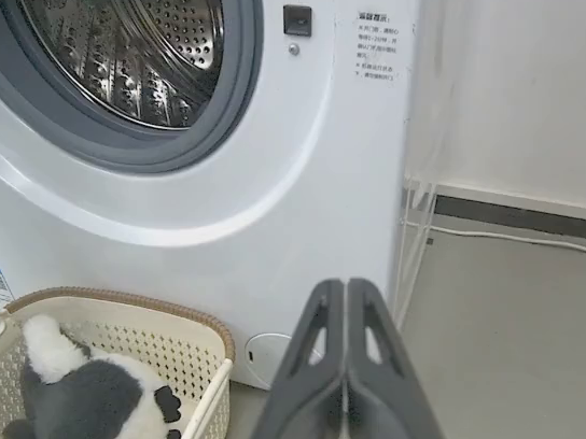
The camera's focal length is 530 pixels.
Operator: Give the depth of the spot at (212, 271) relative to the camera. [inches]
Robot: about 23.0 inches
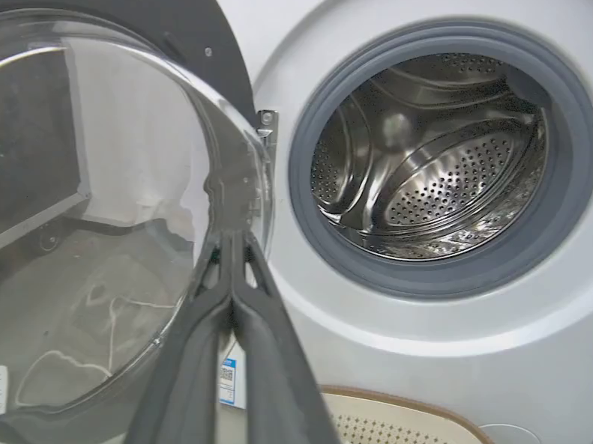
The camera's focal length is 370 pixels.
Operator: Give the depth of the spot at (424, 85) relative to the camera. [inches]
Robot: about 28.0 inches
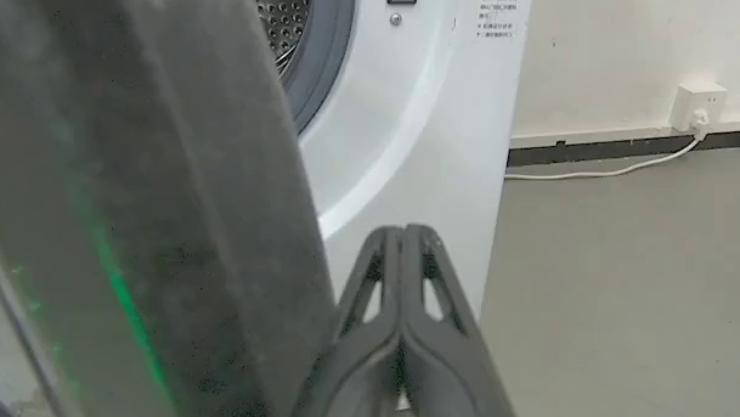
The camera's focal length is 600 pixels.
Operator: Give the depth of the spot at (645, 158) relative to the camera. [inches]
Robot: about 47.6 inches
